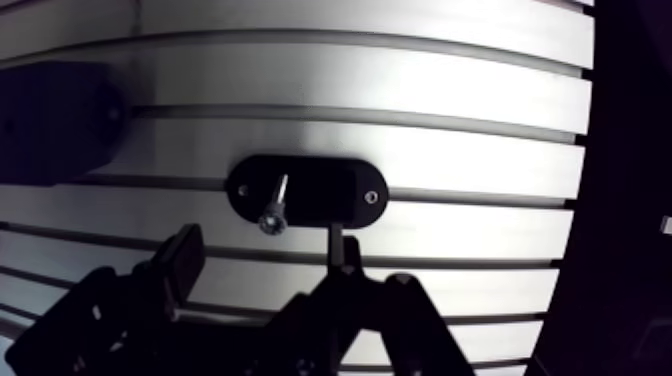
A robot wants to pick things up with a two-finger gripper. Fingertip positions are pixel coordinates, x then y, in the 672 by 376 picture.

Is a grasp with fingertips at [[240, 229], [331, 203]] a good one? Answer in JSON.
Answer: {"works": true}

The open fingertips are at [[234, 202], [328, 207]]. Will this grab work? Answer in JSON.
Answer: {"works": true}

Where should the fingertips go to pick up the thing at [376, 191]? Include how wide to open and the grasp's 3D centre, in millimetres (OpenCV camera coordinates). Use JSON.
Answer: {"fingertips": [[280, 150], [290, 248]], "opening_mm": 61, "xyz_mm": [-28, 2, 229]}

